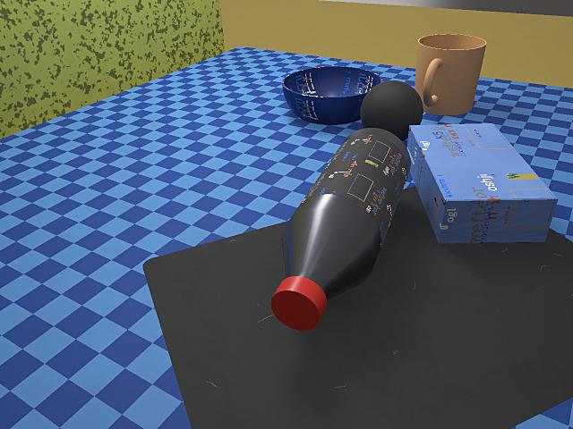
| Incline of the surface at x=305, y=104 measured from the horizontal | 80 degrees |
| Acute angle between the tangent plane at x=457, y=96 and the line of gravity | 3 degrees |
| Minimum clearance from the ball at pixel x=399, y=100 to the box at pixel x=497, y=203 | 2 centimeters |
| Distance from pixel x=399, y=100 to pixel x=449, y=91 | 12 centimeters |
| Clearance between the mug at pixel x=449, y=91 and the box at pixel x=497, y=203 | 10 centimeters |
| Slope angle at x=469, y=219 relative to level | 90 degrees |
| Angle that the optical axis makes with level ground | 33 degrees |
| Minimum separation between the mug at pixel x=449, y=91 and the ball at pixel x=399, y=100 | 3 centimeters |
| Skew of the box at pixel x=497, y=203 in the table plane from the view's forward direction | 3 degrees |
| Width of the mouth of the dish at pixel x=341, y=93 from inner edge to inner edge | 12 centimeters |
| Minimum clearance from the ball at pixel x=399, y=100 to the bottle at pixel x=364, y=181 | 9 centimeters |
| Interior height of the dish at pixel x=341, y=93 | 4 centimeters |
